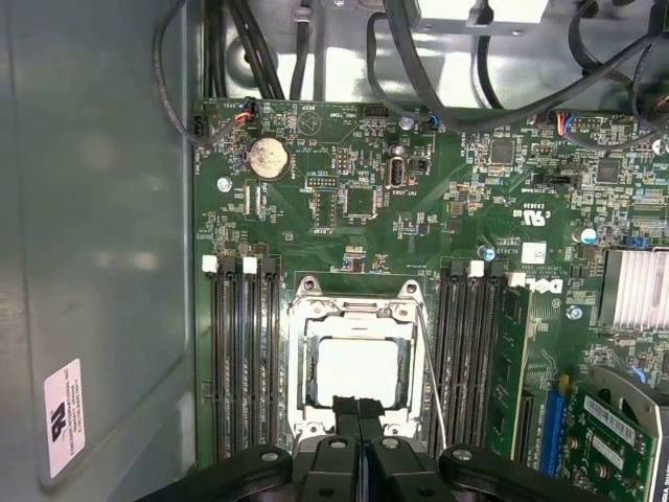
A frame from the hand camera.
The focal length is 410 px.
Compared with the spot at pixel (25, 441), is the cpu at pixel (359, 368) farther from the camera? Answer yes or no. yes
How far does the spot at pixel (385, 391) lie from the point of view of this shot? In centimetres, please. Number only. 23.1
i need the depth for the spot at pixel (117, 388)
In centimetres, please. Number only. 15.4
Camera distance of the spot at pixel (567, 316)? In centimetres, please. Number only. 23.4
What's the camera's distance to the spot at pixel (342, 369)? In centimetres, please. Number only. 22.8
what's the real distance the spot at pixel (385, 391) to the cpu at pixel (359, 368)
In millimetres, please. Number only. 21
